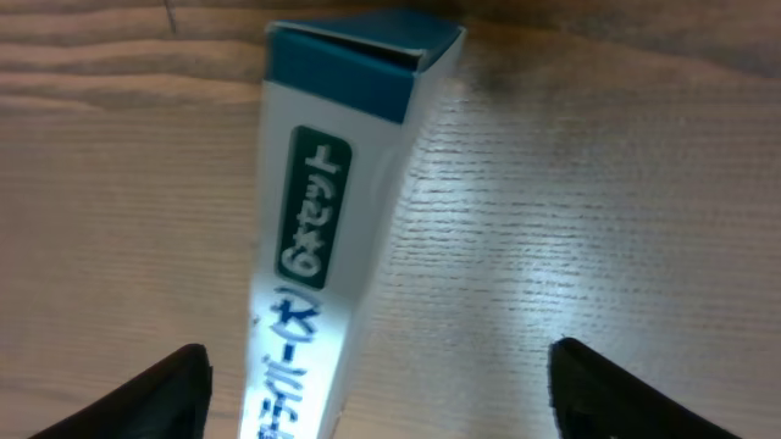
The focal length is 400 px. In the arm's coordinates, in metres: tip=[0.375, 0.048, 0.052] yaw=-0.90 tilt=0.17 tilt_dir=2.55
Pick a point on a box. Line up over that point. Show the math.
Box: pixel (359, 67)
Spot straight below the gripper: (418, 227)
Offset right in the picture ≈ -0.002 m
Offset up in the picture ≈ 0.069 m
Picture right, in the arm's axes = (cos(yaw), sin(yaw)) = (cos(-0.90), sin(-0.90)) = (0.622, -0.783)
Picture up, in the arm's axes = (-sin(yaw), cos(yaw)) = (0.783, 0.622)
Move = offset right × picture right + offset up × picture up = -0.002 × (0.622, -0.783) + 0.069 × (0.783, 0.622) = (0.053, 0.044) m
New position = tip + move = (0.375, 0.048) + (0.053, 0.044) = (0.428, 0.092) m
Length of the move = √(0.053² + 0.044²) = 0.069 m
Already lined up (within 0.02 m)? 0.069 ≥ 0.02, so no
